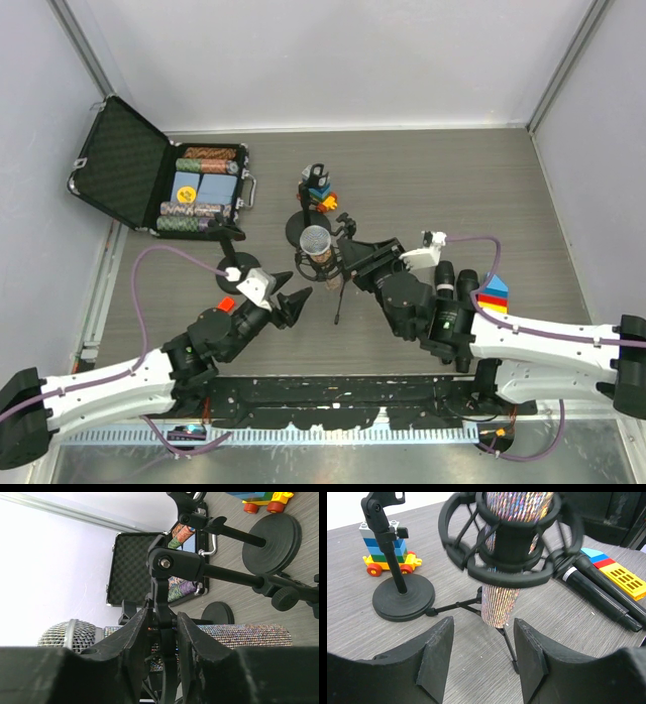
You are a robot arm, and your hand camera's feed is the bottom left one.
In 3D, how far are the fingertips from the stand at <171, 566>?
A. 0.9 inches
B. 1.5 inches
B
